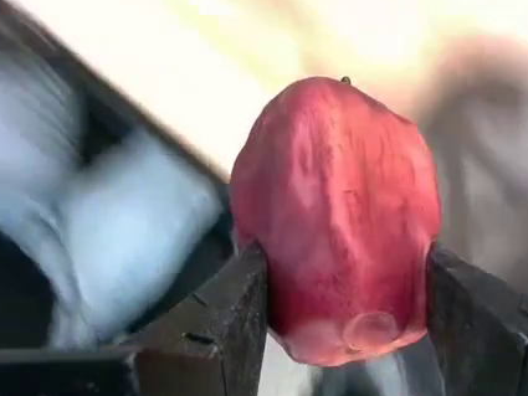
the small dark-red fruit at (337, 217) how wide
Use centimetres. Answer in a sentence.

A gripper closing on the small dark-red fruit at (337, 217) needs an opening of about 5.2cm.

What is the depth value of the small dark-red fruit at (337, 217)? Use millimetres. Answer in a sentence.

Seen from the camera, the small dark-red fruit at (337, 217) lies at a depth of 90mm.

